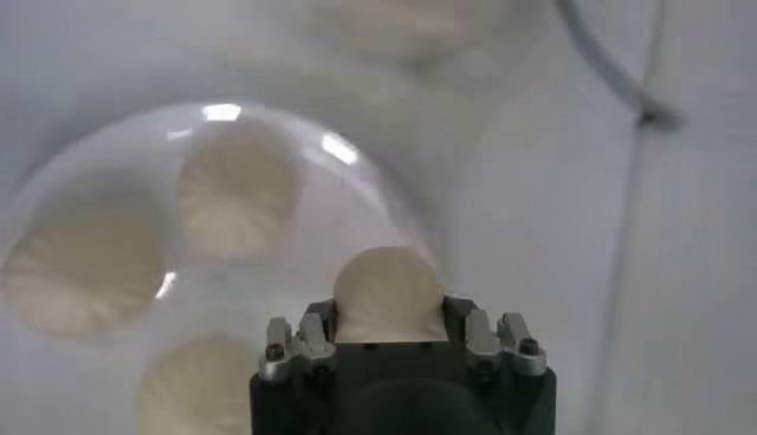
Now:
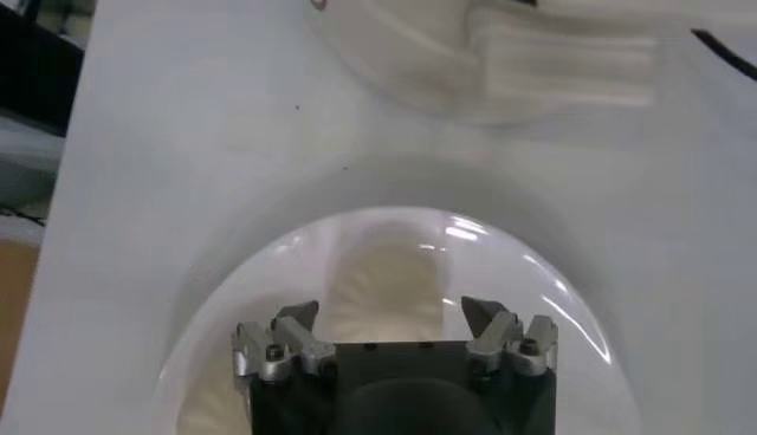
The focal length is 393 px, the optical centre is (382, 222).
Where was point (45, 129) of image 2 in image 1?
out of view
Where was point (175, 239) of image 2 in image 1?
[26, 96]
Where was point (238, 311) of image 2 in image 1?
[87, 175]
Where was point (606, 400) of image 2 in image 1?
hidden
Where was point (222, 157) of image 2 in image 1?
[90, 21]
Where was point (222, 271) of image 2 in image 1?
[79, 137]
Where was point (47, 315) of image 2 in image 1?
out of view
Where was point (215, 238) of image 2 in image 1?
[74, 103]
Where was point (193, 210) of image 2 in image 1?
[50, 70]
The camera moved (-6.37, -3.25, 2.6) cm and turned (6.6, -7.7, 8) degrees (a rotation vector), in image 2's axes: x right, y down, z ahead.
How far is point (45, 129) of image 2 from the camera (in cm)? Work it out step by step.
In image 1: out of view, so can't triangulate
Depth ≈ 74.0 cm
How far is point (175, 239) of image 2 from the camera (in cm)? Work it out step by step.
In image 1: (26, 96)
Lens distortion: small
Without the rotation = (26, 96) rotated by (-6.6, 7.7, -8) degrees = (109, 195)
Parallax in x = 109 − 175 = -66 px
Pixels from centre = 109 − 382 = -273 px
Depth = (focal length × move right − pixels from centre × move ahead) / parallax = (393 × (-6.37) − (-273) × 2.6) / (-66) = (-2503.41 − (-709.8)) / (-66) = -1793.61 / (-66) = 27.2 cm
